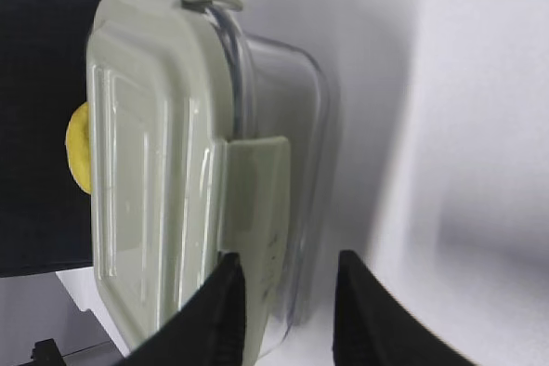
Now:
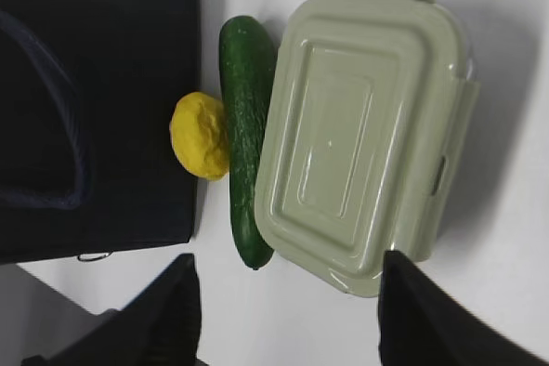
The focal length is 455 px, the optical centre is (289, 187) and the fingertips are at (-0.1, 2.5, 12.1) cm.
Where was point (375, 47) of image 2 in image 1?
[139, 79]
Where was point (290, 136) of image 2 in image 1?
[101, 183]
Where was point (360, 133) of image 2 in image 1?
[145, 194]
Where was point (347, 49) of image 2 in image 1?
[124, 77]
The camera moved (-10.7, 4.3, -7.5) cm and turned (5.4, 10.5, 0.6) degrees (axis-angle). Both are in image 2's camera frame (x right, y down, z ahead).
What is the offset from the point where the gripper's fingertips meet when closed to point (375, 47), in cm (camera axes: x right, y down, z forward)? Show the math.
Match in image 1: (139, 79)
Lens distortion: small
With the camera's turn undone = (139, 79) rotated by (-5.4, -10.5, -0.6) degrees = (42, 119)
Shift in x = 42 − 375 = -333 px
Pixels from centre = 42 − 289 = -247 px
Depth = (focal length × move right − pixels from centre × move ahead) / shift = (455 × (-10.7) − (-247) × (-7.5)) / (-333) = (-4868.5 − 1852.5) / (-333) = -6721 / (-333) = 20.2 cm
Right of the camera = (x − centre x) × depth / focal length = (375 − 289) × 20.2 / 455 = 3.8 cm
Down from the camera = (y − centre y) × depth / focal length = (47 − 187) × 20.2 / 455 = -6.2 cm
Offset = (right, down, depth) − fingertips = (3.8, -6.2, 20.2) − (-0.1, 2.5, 12.1) = (3.9, -8.7, 8.1) cm
Between the fingers? no
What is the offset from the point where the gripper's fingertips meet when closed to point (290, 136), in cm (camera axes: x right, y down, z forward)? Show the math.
Match in image 1: (101, 183)
Lens distortion: small
With the camera's turn undone = (101, 183) rotated by (-5.4, -10.5, -0.6) degrees = (-7, 231)
Shift in x = -7 − 290 = -297 px
Pixels from centre = -7 − 289 = -296 px
Depth = (focal length × move right − pixels from centre × move ahead) / shift = (455 × (-10.7) − (-296) × (-7.5)) / (-297) = (-4868.5 − 2220) / (-297) = -7088.5 / (-297) = 23.9 cm
Right of the camera = (x − centre x) × depth / focal length = (290 − 289) × 23.9 / 455 = 0.1 cm
Down from the camera = (y − centre y) × depth / focal length = (136 − 187) × 23.9 / 455 = -2.7 cm
Offset = (right, down, depth) − fingertips = (0.1, -2.7, 23.9) − (-0.1, 2.5, 12.1) = (0.2, -5.2, 11.8) cm
Between the fingers? no
